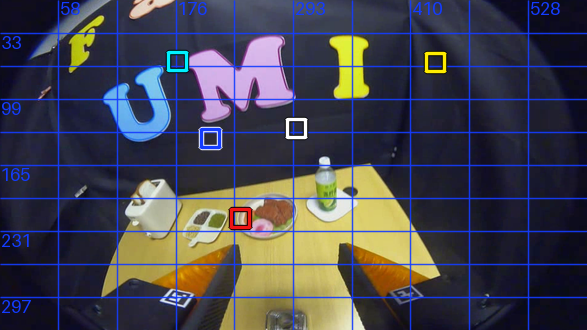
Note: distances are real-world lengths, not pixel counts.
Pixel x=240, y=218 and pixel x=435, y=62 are 97.9 centimeters apart.
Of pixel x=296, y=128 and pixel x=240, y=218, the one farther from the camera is pixel x=296, y=128.
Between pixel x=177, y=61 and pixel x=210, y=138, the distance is 37.2 centimeters.
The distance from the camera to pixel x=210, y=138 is 72.7 centimeters.
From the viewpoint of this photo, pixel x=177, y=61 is 52.4 centimeters away.
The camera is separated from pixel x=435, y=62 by 51.5 centimeters.
